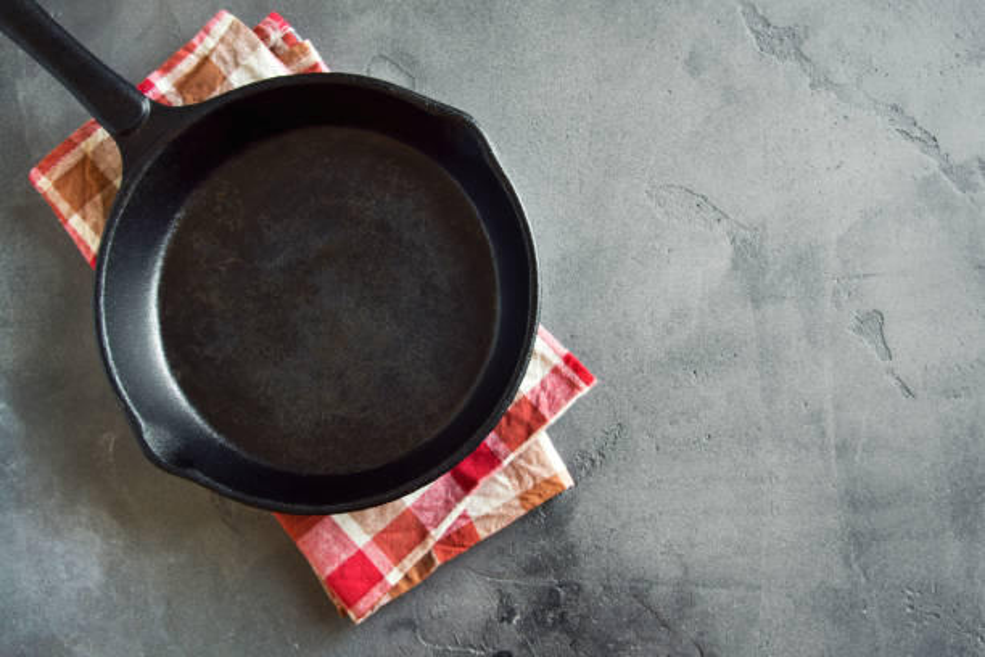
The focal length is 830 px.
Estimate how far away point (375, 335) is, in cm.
50.7
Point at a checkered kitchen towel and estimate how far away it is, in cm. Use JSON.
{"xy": [422, 514], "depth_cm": 50.3}
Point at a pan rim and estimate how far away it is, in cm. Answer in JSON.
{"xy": [193, 115], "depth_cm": 46.6}
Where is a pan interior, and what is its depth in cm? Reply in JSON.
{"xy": [329, 300], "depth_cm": 50.7}
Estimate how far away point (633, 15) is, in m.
0.55
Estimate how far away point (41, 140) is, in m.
0.54
